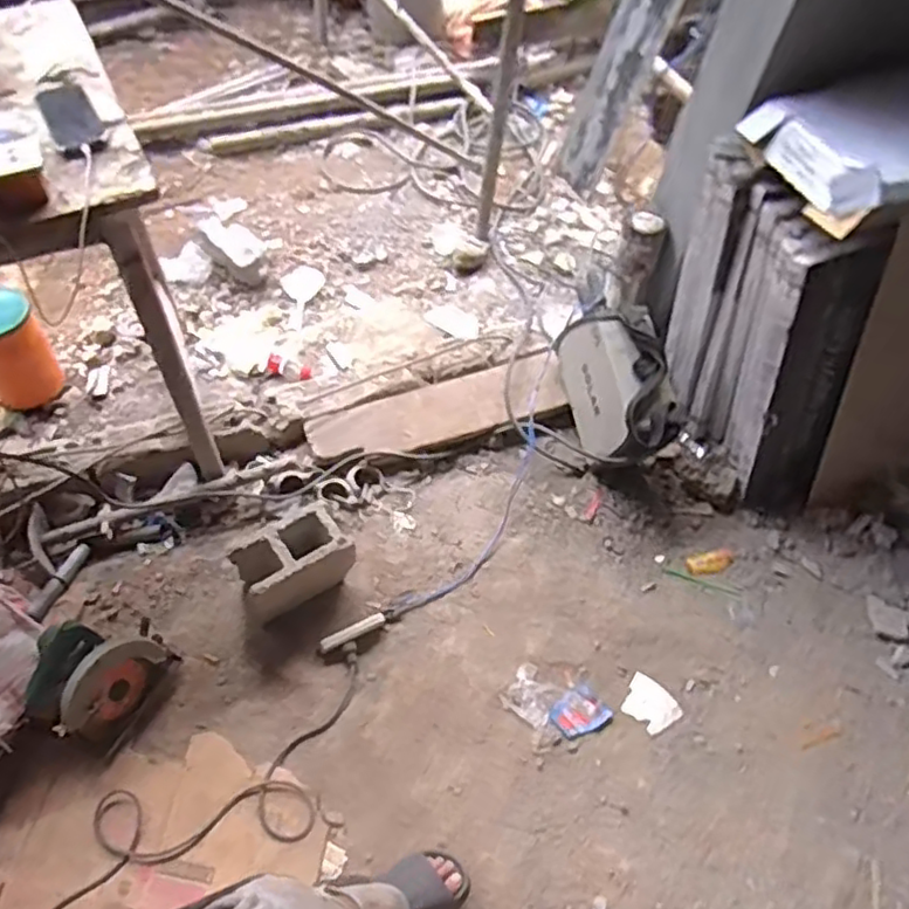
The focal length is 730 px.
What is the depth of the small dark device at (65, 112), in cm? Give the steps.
Edge pixels: (60, 80), (89, 147)
Physical span ≈ 11.3 cm
Span in pixels = √((89 - 60)² + (147 - 80)²) = 73 px
Distance = focal length · physical span / span in pixels = 730 · 11.3 / 73 = 113.0 cm
